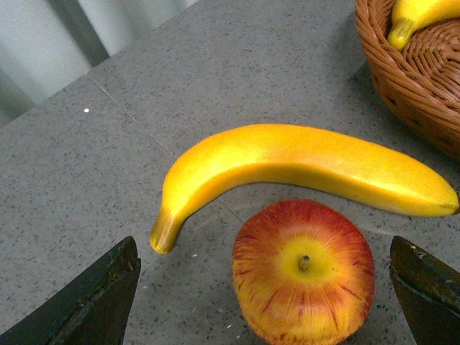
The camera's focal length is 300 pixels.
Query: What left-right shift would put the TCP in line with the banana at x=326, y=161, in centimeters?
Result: Roughly 5.1 centimeters right for the banana at x=326, y=161.
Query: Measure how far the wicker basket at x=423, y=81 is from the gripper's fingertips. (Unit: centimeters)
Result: 15.1 centimeters, roughly.
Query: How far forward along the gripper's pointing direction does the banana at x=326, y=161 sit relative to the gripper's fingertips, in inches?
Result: About 3.7 inches.
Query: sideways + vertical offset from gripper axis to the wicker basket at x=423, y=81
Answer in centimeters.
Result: The gripper should go 10.5 centimeters right and 3.0 centimeters up.
